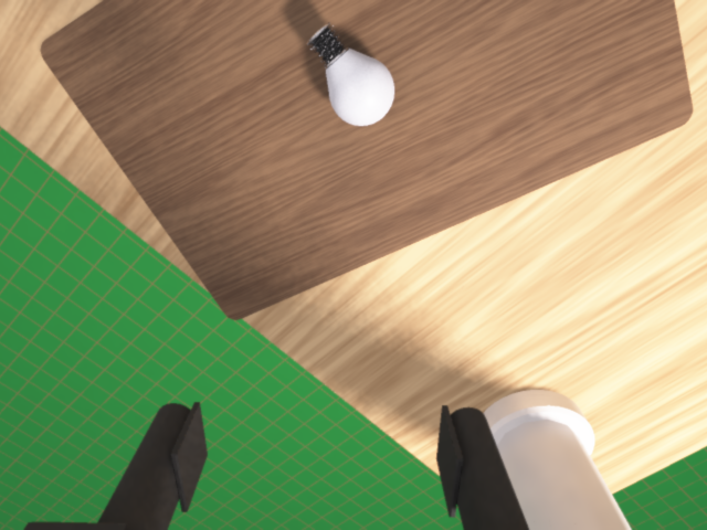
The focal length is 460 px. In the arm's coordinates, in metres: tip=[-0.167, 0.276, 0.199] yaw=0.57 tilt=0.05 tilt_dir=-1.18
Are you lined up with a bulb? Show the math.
Bulb: at (354, 81)
Going straight down, the gripper lands at: (337, 225)
Gap right in the image ≈ 0.010 m
Gap up in the image ≈ 0.095 m
Image right, in the arm's axes = (cos(yaw), sin(yaw)) = (cos(0.57), sin(0.57)) = (0.842, 0.540)
Image up, in the arm's axes = (-sin(yaw), cos(yaw)) = (-0.540, 0.842)
Move = gap right * image right + gap up * image up = 0.010 * (0.842, 0.540) + 0.095 * (-0.540, 0.842) = (-0.043, 0.085) m
Target = tip + move = (-0.167, 0.276) + (-0.043, 0.085) = (-0.210, 0.361) m
Length of the move = sqrt((-0.043)^2 + 0.085^2) = 0.095 m
Lined up (within 0.02 m)? 0.095 >= 0.02, so no
